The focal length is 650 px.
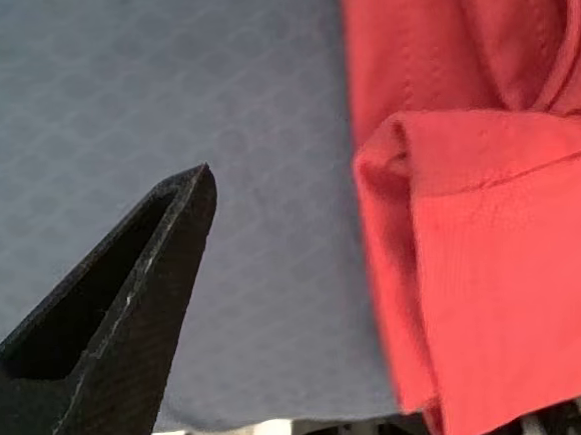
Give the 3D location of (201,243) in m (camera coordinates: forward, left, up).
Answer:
(0.121, 0.015, -0.005)

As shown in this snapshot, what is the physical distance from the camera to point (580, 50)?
0.125 metres

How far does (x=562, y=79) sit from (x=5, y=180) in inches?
4.98

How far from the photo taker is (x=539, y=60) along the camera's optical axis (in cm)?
14.1

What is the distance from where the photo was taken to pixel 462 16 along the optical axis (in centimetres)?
14.3

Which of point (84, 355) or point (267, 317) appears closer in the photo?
point (84, 355)

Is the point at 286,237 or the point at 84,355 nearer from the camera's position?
the point at 84,355

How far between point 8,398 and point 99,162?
0.090 m

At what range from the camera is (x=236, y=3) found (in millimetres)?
149

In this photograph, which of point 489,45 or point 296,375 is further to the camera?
point 296,375

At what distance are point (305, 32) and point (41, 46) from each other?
5.7 cm

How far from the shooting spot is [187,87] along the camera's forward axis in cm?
15.6

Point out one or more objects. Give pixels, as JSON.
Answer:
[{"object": "garment", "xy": [566, 268]}]

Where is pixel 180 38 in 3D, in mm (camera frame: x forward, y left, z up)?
(152, 24, 40)

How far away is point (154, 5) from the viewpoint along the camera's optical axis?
0.150 metres

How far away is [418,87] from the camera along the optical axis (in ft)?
0.487

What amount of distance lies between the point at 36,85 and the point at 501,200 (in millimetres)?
106

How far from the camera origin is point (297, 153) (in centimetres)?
16.1
